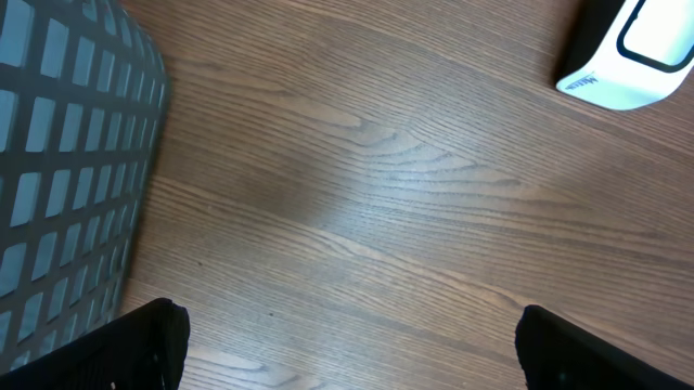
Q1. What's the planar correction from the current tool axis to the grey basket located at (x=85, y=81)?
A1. 14.1 centimeters left; 4.5 centimeters up

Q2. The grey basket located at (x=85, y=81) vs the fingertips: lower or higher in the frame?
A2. higher

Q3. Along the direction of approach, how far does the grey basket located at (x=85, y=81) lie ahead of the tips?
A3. 12.4 centimeters

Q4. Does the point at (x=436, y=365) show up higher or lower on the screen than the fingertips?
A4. lower

